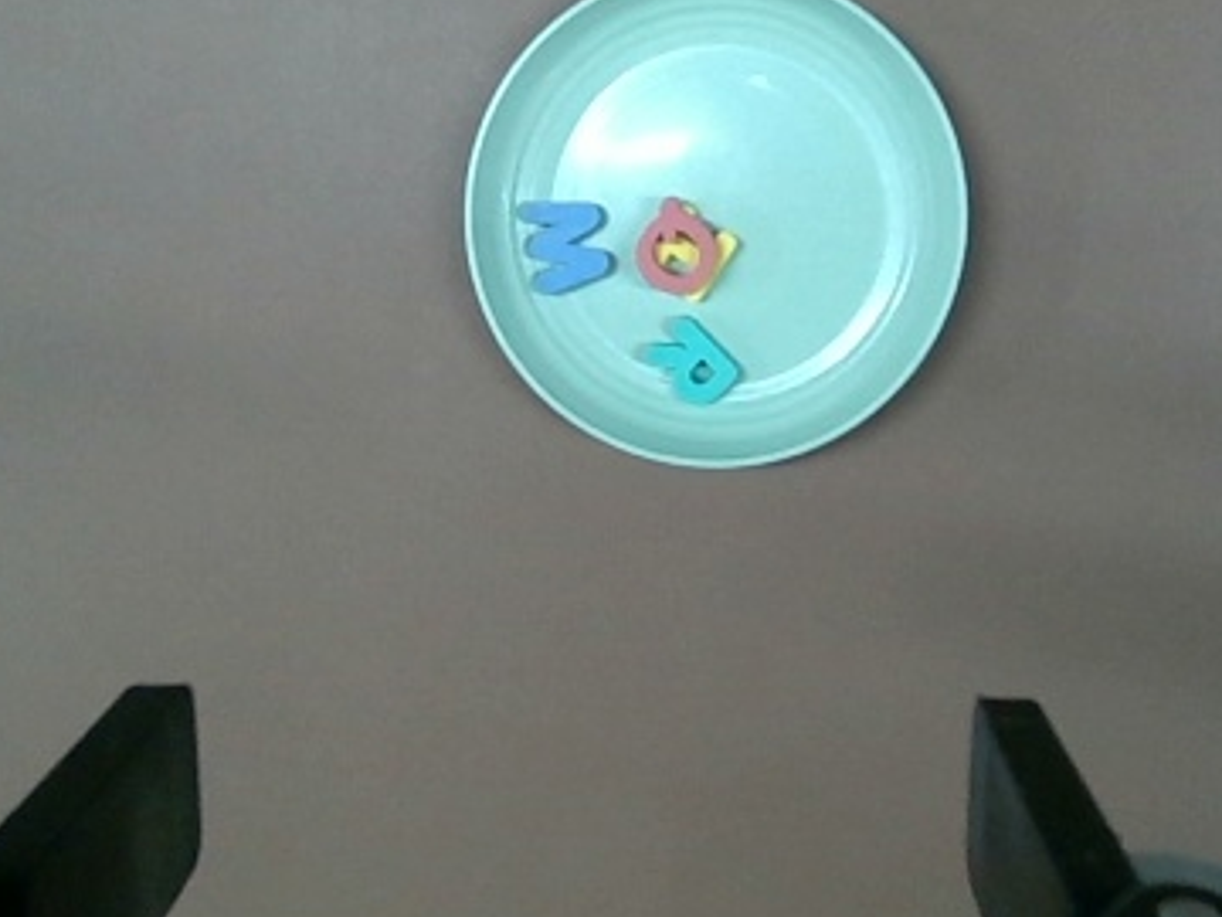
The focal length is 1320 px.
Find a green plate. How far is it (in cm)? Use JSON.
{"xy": [731, 90], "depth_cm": 53.8}
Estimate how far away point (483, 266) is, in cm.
53.7
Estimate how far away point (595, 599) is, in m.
0.559
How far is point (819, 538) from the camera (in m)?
0.545
